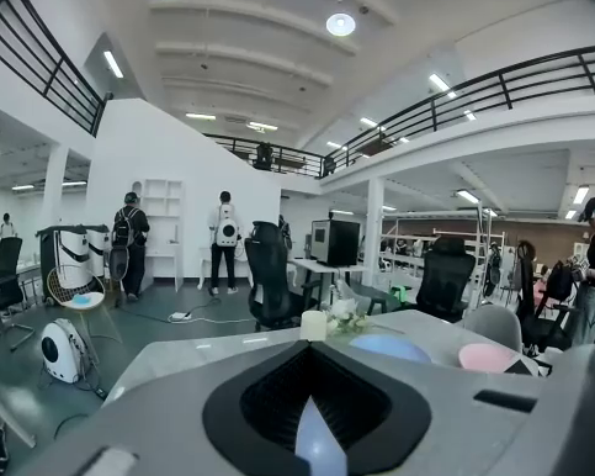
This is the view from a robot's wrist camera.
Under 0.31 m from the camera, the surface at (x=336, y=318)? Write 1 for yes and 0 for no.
0
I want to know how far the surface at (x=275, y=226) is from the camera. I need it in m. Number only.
1.40
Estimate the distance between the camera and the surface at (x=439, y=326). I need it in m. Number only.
0.62
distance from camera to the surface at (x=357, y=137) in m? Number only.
4.36
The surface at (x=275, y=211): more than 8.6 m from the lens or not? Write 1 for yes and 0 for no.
0
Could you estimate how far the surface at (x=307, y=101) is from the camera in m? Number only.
5.91
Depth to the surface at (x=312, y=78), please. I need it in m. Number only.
4.77
